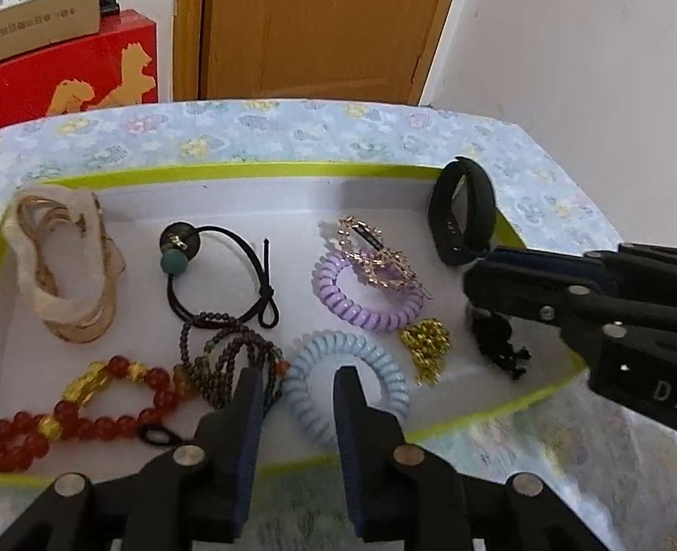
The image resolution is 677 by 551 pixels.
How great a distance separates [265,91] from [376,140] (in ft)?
2.477

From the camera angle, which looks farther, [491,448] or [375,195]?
[375,195]

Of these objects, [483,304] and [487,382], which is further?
[487,382]

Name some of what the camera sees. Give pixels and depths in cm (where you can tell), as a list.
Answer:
- pale blue spiral hair tie [396, 386]
- dark brown bead bracelet [225, 356]
- teal bead [174, 262]: 17.5 cm

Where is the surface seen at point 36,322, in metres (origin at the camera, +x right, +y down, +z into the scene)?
(-0.141, 0.022, 0.145)

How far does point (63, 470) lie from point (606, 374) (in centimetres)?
18.5

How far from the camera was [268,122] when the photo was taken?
0.298 metres

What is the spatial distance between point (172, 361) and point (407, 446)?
112mm

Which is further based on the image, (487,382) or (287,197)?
(287,197)

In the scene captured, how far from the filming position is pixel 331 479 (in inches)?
5.52

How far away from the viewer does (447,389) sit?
177mm

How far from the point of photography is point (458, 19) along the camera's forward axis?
116.5cm

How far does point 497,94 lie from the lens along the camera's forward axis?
119.9 centimetres

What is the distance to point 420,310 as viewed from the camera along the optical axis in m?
0.203

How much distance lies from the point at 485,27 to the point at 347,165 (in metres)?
1.295

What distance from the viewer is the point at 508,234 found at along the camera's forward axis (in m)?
0.225

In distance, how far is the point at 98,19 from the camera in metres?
0.457

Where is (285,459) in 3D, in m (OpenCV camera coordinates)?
(-0.019, 0.071, 0.140)
